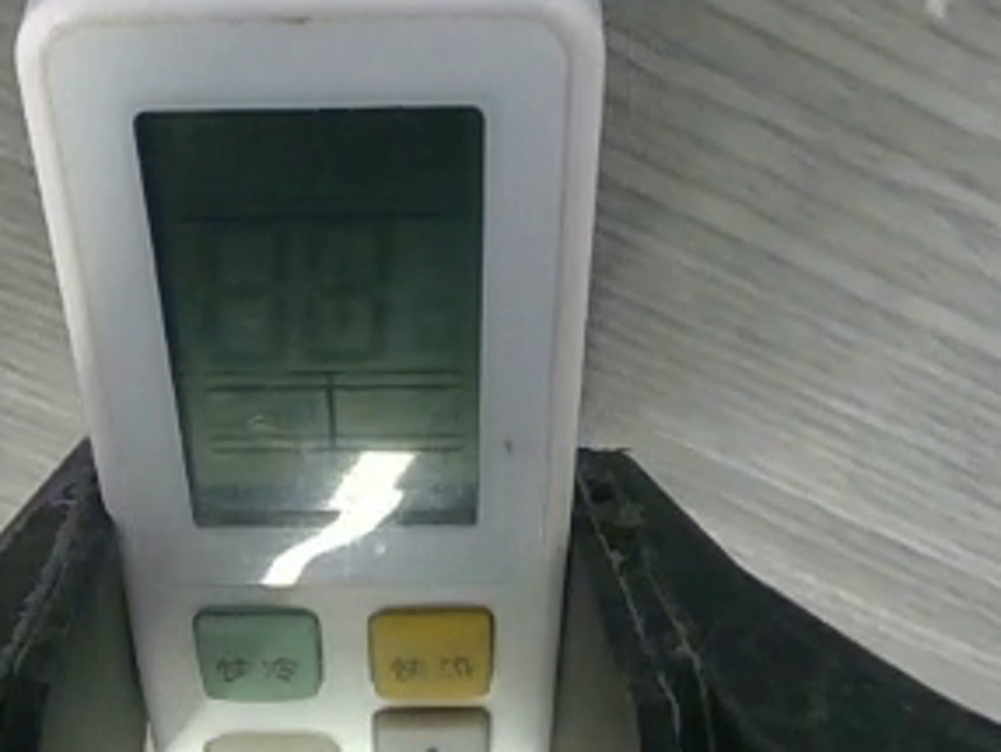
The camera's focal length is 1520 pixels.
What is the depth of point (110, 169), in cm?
9.5
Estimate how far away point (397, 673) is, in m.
0.125
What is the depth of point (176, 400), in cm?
10.7
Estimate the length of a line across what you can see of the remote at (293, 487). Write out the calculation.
Real size ≈ 3.5 cm
Edge pixels: (103, 487), (568, 487)
Size in pixels = 568 - 103 = 465 px
